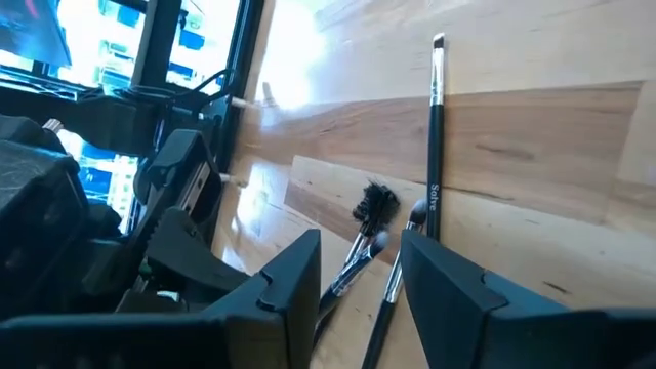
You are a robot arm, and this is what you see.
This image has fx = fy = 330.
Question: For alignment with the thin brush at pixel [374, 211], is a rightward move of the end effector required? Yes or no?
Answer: yes

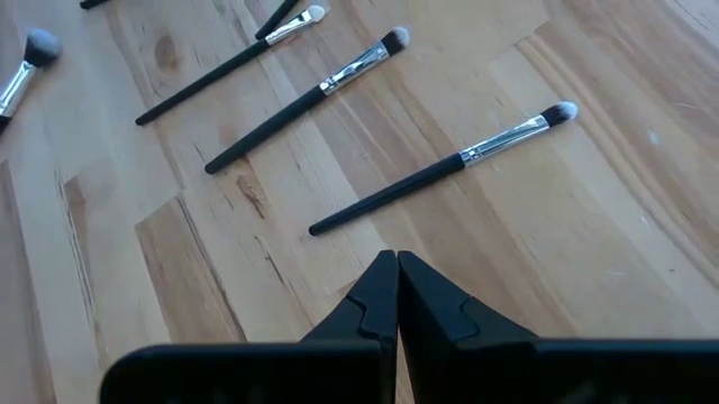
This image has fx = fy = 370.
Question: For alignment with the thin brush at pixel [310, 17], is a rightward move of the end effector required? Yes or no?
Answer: no

